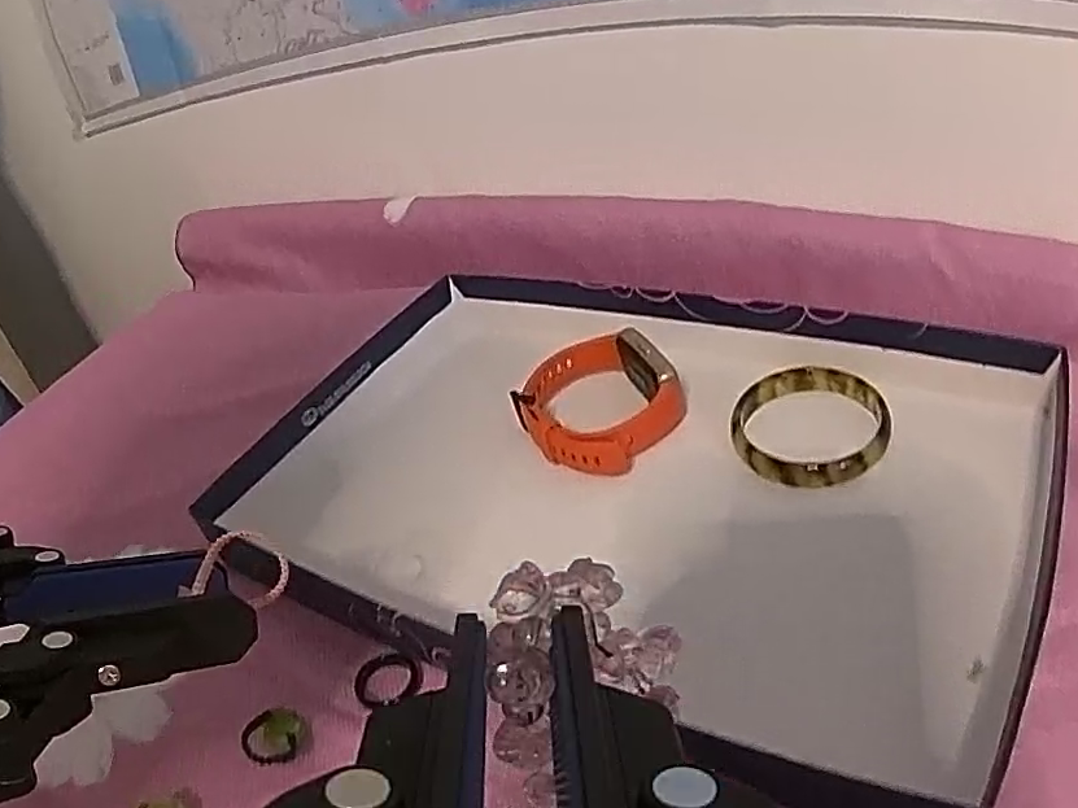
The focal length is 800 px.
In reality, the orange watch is 6.1 cm wide.
